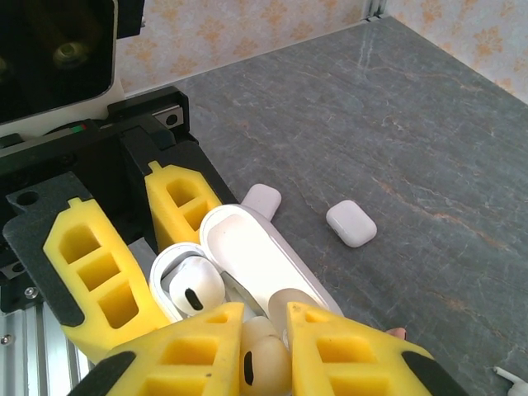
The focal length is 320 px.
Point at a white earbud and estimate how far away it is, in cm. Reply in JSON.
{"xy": [195, 286], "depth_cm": 9.1}
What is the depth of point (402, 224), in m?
0.41
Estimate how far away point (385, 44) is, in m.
0.65
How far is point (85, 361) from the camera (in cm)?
33.0
